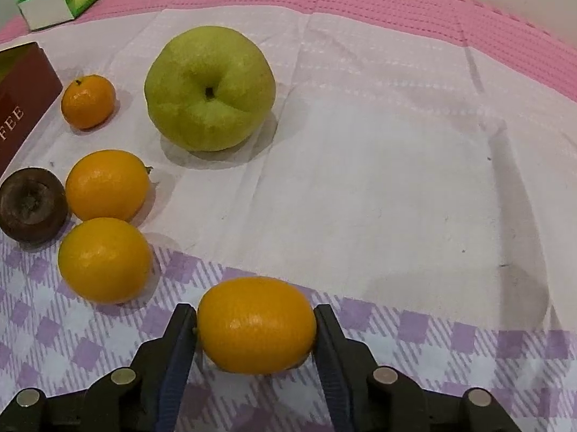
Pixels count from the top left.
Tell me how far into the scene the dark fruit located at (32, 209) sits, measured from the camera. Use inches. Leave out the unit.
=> 5.6
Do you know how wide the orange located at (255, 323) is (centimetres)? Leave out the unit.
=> 3.9
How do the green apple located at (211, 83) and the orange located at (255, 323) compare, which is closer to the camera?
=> orange
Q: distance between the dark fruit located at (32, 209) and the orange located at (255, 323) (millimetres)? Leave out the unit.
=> 128
